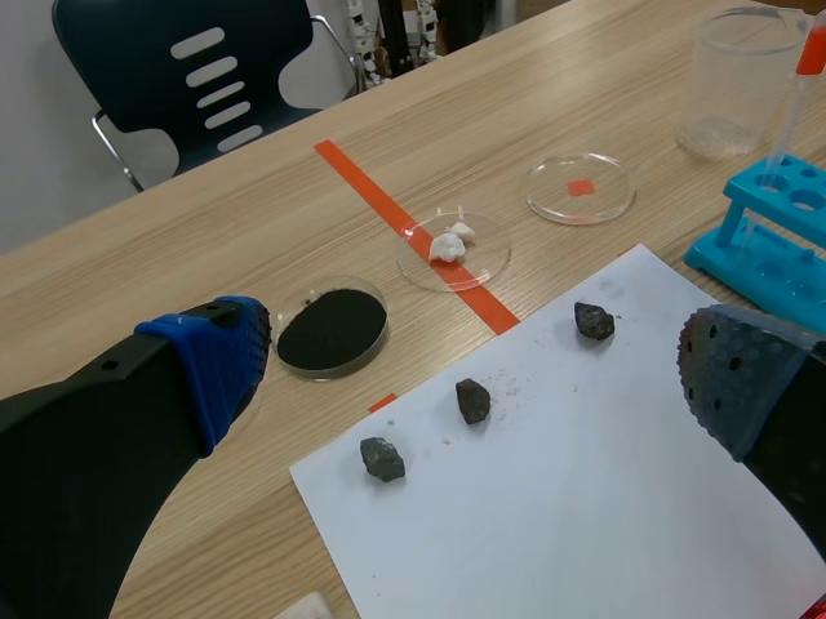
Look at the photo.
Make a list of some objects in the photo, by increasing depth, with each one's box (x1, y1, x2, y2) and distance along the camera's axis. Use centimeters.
dark gray rock: [360, 437, 405, 482], 28.5 cm
white paper sheet: [290, 246, 826, 619], 28.7 cm
dark gray rock: [456, 379, 490, 424], 30.1 cm
dark gray rock: [574, 302, 614, 340], 32.7 cm
blue test tube rack: [684, 156, 826, 333], 32.7 cm
petri dish: [218, 346, 274, 447], 33.3 cm
clear plastic beaker: [678, 6, 808, 159], 36.6 cm
black powder: [276, 289, 387, 370], 37.2 cm
petri dish: [271, 276, 390, 380], 37.2 cm
white chunk: [430, 232, 465, 262], 39.3 cm
petri dish: [398, 208, 511, 291], 39.9 cm
white chunk: [449, 222, 476, 242], 40.6 cm
petri dish: [525, 152, 636, 224], 43.2 cm
black chair: [53, 0, 360, 191], 98.4 cm

